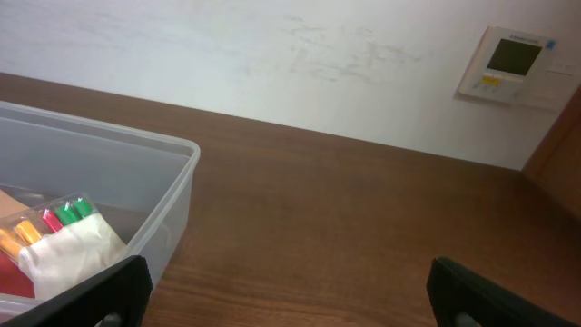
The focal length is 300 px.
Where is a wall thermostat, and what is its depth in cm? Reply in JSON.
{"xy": [511, 58], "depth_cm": 55.1}
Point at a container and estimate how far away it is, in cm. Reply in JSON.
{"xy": [69, 153], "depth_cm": 30.5}
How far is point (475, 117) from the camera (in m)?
0.62
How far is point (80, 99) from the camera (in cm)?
55.6
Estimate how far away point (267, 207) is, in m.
0.39
